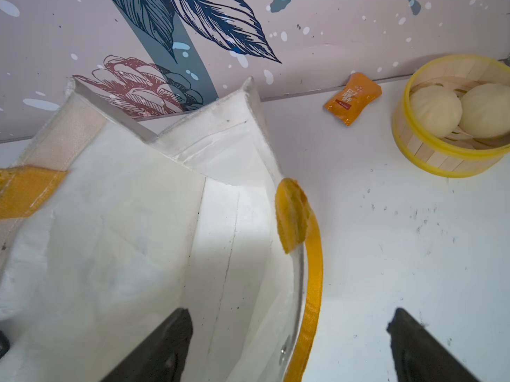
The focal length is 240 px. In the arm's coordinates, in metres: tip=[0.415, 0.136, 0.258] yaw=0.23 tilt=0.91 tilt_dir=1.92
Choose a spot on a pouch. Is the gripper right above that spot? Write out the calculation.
Pouch: pixel (114, 250)
Where the gripper would land: (313, 308)
Offset right in the image: about -0.205 m
Offset up in the image: about 0.051 m
Image right, in the arm's axes = (cos(yaw), sin(yaw)) = (cos(0.23), sin(0.23)) = (0.974, 0.228)
Image up, in the arm's axes = (-sin(yaw), cos(yaw)) = (-0.228, 0.974)
Move = offset right * image right + offset up * image up = -0.205 * (0.974, 0.228) + 0.051 * (-0.228, 0.974) = (-0.211, 0.003) m
Goal = tip + move = (0.415, 0.136) + (-0.211, 0.003) = (0.204, 0.139) m
Length of the move = sqrt((-0.211)^2 + 0.003^2) = 0.211 m
Lined up (within 0.02 m)? 0.211 >= 0.02, so no
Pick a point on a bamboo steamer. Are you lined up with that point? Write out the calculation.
Bamboo steamer: pixel (422, 152)
Where the gripper would land: (313, 308)
Offset right in the image: about 0.167 m
Offset up in the image: about 0.194 m
Image right, in the arm's axes = (cos(yaw), sin(yaw)) = (cos(0.23), sin(0.23)) = (0.974, 0.228)
Image up, in the arm's axes = (-sin(yaw), cos(yaw)) = (-0.228, 0.974)
Move = offset right * image right + offset up * image up = 0.167 * (0.974, 0.228) + 0.194 * (-0.228, 0.974) = (0.118, 0.227) m
Goal = tip + move = (0.415, 0.136) + (0.118, 0.227) = (0.533, 0.363) m
Length of the move = sqrt(0.118^2 + 0.227^2) = 0.256 m
Lined up (within 0.02 m)? 0.256 >= 0.02, so no
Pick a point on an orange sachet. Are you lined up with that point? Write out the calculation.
Orange sachet: pixel (352, 98)
Where the gripper would land: (313, 308)
Offset right in the image: about 0.080 m
Offset up in the image: about 0.315 m
Image right, in the arm's axes = (cos(yaw), sin(yaw)) = (cos(0.23), sin(0.23)) = (0.974, 0.228)
Image up, in the arm's axes = (-sin(yaw), cos(yaw)) = (-0.228, 0.974)
Move = offset right * image right + offset up * image up = 0.080 * (0.974, 0.228) + 0.315 * (-0.228, 0.974) = (0.006, 0.325) m
Goal = tip + move = (0.415, 0.136) + (0.006, 0.325) = (0.421, 0.461) m
Length of the move = sqrt(0.006^2 + 0.325^2) = 0.325 m
Lined up (within 0.02 m)? 0.325 >= 0.02, so no
